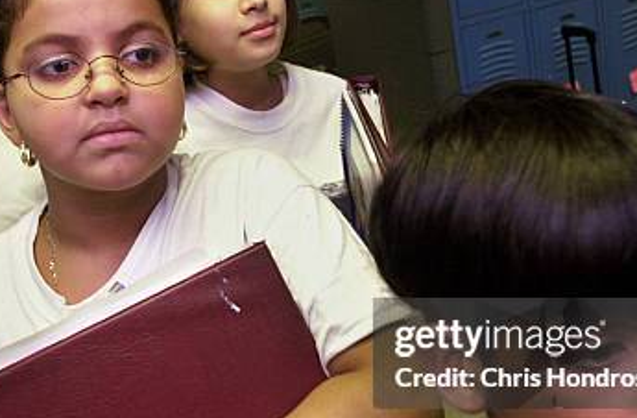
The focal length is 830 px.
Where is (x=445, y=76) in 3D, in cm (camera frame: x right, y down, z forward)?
(51, -53, 341)

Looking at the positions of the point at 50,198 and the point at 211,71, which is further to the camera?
the point at 211,71

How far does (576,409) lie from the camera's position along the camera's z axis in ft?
1.56

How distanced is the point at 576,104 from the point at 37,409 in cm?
47

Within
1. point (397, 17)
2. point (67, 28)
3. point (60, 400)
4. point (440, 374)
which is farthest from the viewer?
point (397, 17)

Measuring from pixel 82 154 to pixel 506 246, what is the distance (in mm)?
437

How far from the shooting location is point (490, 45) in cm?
345

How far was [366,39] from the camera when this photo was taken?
12.6 ft

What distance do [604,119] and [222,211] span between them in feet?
1.30

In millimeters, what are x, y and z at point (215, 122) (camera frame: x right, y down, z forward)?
(-162, -134, 1294)

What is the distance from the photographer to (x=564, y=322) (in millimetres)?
471

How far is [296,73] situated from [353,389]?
2.82ft

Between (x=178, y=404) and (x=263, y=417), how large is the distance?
74mm

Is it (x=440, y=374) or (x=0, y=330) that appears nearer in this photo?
(x=440, y=374)

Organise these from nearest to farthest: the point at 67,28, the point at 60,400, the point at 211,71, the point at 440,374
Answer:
the point at 440,374
the point at 60,400
the point at 67,28
the point at 211,71

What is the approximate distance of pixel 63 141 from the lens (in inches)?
30.6

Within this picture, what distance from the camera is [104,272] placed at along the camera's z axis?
2.78 ft

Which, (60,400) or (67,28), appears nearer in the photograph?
(60,400)

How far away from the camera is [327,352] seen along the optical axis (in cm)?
71

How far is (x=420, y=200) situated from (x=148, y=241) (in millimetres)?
374

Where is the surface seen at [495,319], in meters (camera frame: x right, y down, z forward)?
(0.10, 0.06, 0.49)

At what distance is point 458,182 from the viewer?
542mm

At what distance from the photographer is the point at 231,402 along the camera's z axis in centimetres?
69
